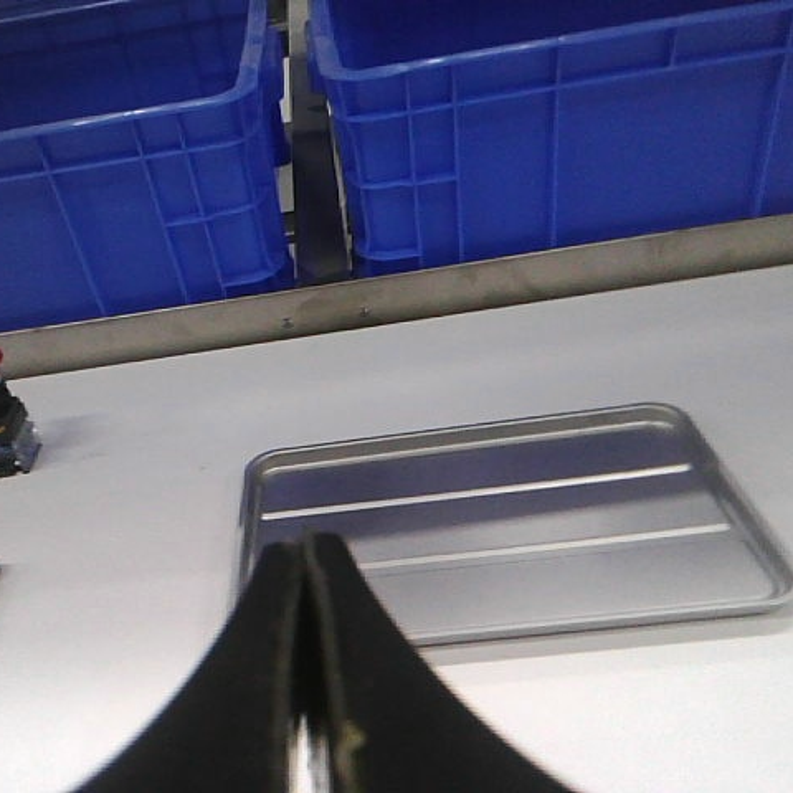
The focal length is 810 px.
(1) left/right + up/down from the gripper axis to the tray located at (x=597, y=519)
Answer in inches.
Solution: It's 5.5in to the right and 5.0in down in the gripper's frame.
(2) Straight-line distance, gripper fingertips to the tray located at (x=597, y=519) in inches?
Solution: Around 12.1in, I'd say.
